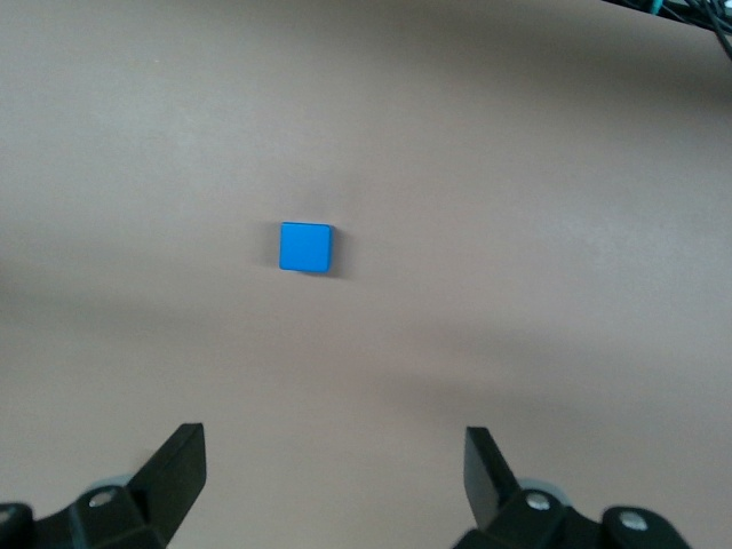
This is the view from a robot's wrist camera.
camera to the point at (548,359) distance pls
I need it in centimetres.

52.2 cm.

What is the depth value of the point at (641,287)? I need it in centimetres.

51.2 cm.

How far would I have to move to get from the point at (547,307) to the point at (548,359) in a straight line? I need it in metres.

0.063 m.

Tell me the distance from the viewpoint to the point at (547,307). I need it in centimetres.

51.4 cm.

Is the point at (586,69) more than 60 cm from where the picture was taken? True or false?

False.

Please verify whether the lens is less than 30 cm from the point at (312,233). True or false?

False.

